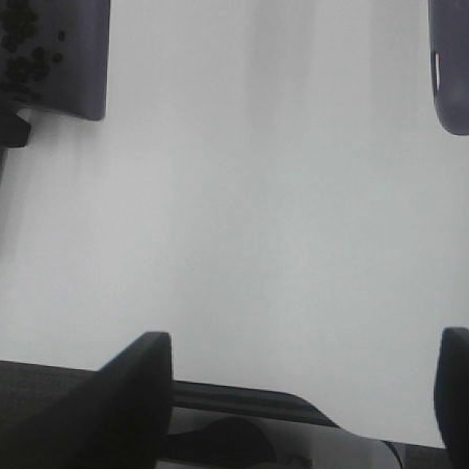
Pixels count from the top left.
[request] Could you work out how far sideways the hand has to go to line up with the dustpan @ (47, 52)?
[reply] Looks like 209 mm left.
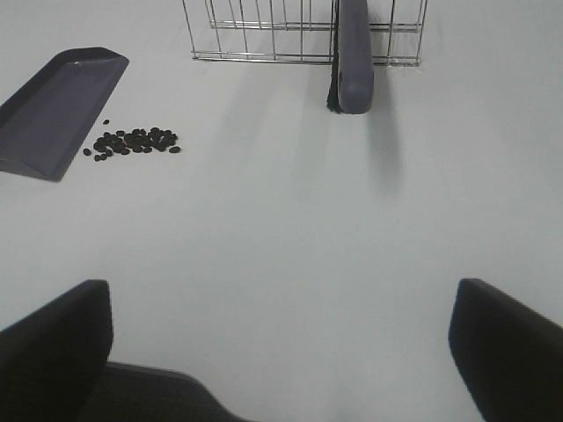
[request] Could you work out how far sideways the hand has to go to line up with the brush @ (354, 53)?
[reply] Looks like 63 mm right.
